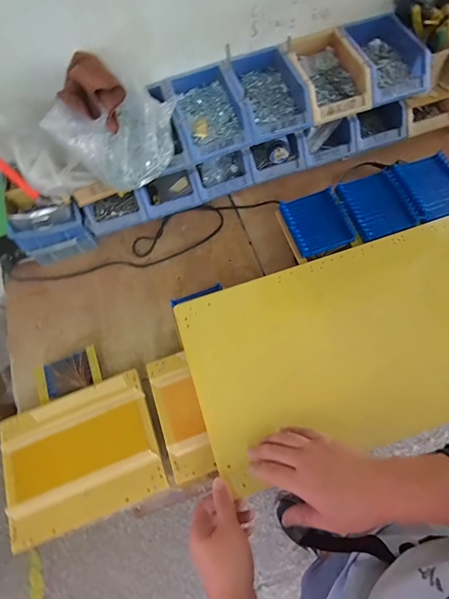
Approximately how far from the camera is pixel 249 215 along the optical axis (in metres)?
0.762

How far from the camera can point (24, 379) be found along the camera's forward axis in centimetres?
65.1

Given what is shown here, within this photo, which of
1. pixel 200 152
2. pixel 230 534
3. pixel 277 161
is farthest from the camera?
pixel 277 161

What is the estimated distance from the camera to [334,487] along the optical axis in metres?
0.359

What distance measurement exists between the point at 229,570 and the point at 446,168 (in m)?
0.743

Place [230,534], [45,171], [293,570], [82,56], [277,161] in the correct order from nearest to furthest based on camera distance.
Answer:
[230,534] → [82,56] → [45,171] → [277,161] → [293,570]

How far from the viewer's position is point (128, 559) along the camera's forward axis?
1.194 m

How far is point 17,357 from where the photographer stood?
0.674 metres

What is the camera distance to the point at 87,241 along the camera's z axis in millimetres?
724

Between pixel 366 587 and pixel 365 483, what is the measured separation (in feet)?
0.510

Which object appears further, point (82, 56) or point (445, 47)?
point (445, 47)

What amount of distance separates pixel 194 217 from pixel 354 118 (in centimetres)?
40.7

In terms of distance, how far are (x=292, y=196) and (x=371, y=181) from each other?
20.8cm

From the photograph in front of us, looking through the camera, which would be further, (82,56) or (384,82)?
(384,82)

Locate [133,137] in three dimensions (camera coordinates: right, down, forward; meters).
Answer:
(-0.157, -0.282, 0.586)

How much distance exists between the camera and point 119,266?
734mm

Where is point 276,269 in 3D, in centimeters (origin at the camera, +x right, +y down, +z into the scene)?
(10.9, -6.4, 70.9)

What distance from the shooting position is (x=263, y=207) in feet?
2.500

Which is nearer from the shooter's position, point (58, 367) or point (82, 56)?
point (82, 56)

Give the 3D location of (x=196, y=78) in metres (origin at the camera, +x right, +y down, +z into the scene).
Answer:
(-0.057, -0.456, 0.697)

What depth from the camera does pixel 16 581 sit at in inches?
49.53

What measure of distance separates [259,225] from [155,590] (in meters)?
1.268

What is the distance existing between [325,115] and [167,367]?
1.871ft
